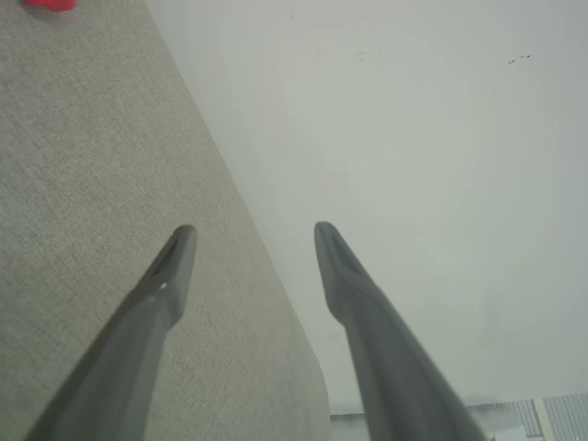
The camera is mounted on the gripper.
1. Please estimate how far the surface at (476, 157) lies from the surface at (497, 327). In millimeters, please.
I get 580 millimeters.
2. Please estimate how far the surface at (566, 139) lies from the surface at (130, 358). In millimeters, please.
I get 808 millimeters.
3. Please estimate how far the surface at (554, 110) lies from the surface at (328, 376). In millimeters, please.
I get 1001 millimeters.
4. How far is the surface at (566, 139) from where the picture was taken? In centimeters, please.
Its depth is about 60.4 centimeters.
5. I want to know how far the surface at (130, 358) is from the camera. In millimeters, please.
It's 59 millimeters away.
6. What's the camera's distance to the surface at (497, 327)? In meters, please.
The depth is 0.927 meters.
